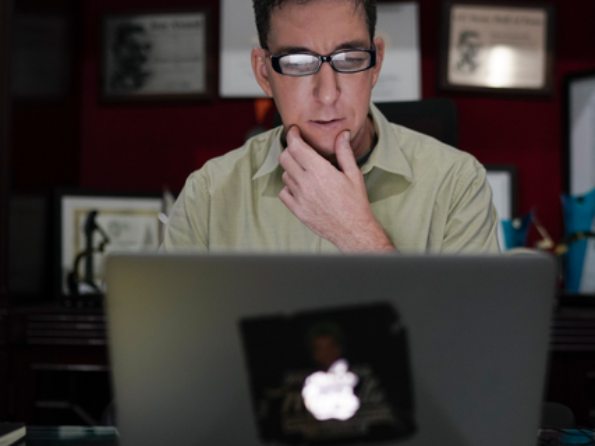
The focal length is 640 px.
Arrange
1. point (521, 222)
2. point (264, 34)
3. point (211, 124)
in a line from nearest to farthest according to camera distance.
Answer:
point (264, 34)
point (521, 222)
point (211, 124)

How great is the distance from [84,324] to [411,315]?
160 centimetres

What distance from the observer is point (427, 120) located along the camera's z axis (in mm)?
1516

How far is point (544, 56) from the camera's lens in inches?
90.7

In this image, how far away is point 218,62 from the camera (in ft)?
7.99

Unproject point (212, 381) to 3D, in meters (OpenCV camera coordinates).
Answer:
(-0.07, 0.13, 0.53)

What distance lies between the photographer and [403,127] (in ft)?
4.67

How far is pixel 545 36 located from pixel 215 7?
4.04 ft

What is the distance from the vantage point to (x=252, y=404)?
0.52 meters

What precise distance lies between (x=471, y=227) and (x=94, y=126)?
1.70 metres

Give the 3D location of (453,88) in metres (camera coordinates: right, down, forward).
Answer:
(0.58, -0.50, 2.33)

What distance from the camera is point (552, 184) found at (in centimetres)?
231

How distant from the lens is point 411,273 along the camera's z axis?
0.51m

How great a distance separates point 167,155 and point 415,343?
6.70ft

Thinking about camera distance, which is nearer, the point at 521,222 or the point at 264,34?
the point at 264,34

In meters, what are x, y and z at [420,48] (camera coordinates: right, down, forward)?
(0.46, -0.65, 2.36)

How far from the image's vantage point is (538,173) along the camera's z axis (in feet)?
7.60

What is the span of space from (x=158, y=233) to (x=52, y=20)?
0.79 meters

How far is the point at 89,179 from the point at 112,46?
1.64 feet

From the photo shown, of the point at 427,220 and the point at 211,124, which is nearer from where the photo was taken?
the point at 427,220

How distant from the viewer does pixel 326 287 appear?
504 mm

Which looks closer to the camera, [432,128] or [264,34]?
[264,34]

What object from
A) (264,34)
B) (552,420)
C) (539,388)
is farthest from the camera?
(264,34)
